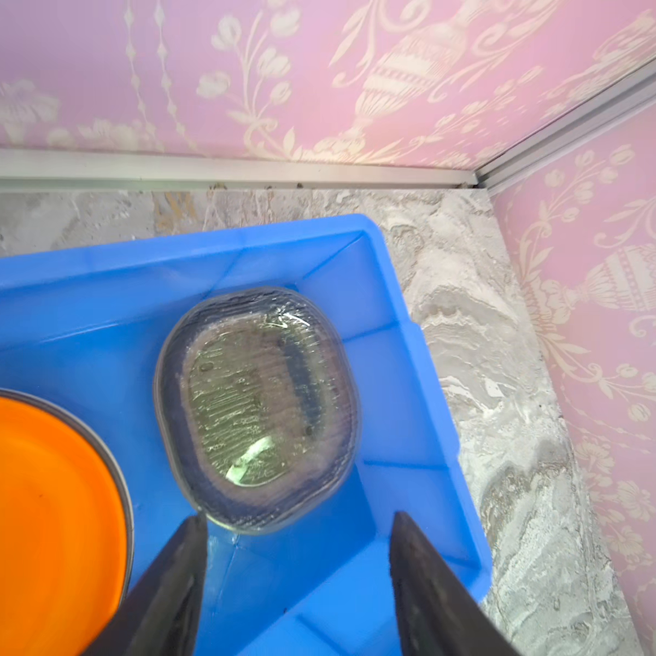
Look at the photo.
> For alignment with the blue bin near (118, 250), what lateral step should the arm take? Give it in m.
0.079 to the left
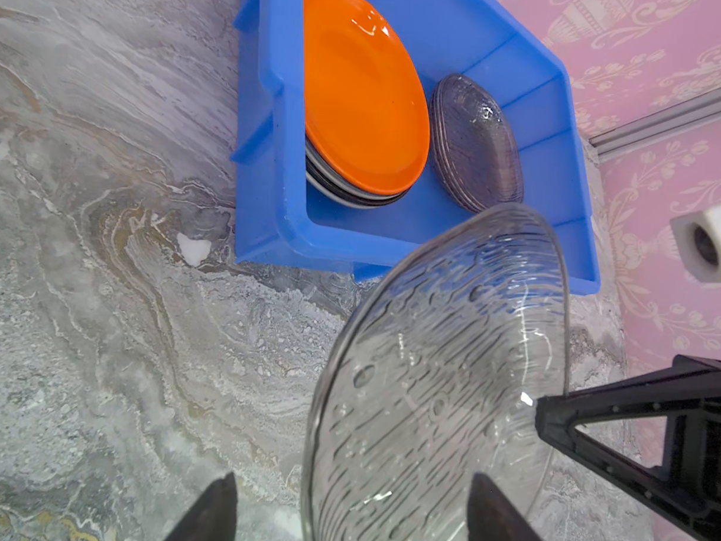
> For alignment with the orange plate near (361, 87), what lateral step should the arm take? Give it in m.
0.011 to the right
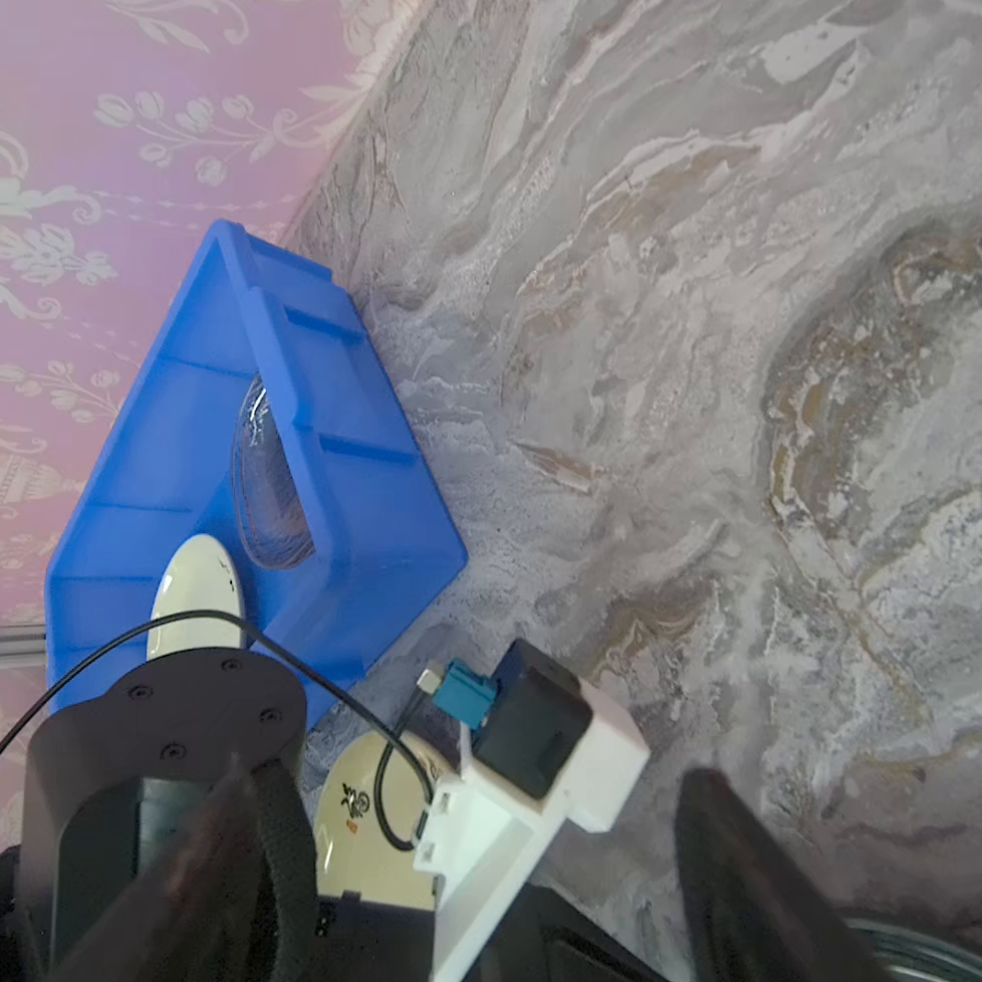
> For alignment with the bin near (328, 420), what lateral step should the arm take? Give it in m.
0.065 to the left
